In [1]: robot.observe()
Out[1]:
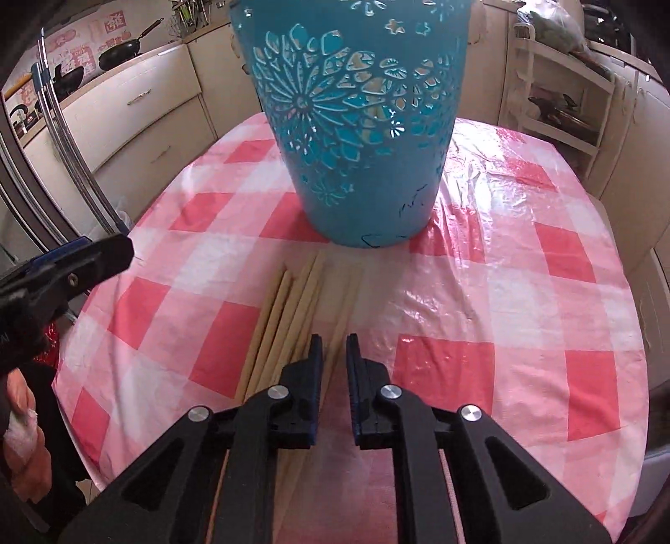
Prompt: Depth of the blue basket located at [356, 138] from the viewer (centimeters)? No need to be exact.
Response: 10 centimetres.

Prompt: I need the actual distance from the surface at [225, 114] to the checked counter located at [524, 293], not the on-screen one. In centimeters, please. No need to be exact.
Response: 152 centimetres.

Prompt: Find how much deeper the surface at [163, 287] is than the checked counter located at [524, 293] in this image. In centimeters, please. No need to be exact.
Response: 4 centimetres.

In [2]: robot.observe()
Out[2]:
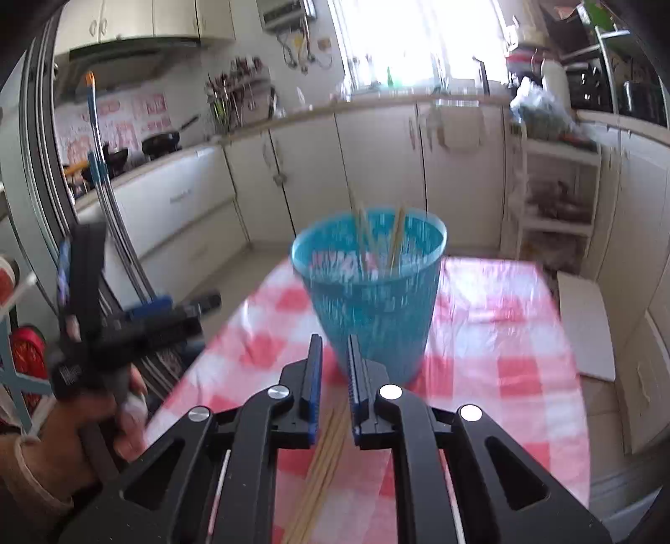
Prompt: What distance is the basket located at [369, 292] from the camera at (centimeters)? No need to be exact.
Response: 18 centimetres.

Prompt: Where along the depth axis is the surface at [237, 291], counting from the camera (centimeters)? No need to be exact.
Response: 131 centimetres.

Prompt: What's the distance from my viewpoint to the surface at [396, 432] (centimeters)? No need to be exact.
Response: 6 centimetres.

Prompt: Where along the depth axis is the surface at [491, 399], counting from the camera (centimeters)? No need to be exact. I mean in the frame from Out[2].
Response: 22 centimetres.

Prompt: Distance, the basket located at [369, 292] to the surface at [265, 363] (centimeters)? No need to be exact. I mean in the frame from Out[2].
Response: 21 centimetres.

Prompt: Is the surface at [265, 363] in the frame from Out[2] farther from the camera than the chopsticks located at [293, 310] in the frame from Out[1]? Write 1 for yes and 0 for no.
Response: 1

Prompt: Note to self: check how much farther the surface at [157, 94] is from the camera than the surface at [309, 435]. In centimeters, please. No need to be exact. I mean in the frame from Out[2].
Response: 109 centimetres.

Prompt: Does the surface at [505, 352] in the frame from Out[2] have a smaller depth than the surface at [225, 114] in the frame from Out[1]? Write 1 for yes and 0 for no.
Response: 1

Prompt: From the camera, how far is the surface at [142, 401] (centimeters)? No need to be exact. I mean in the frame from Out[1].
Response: 12 centimetres.

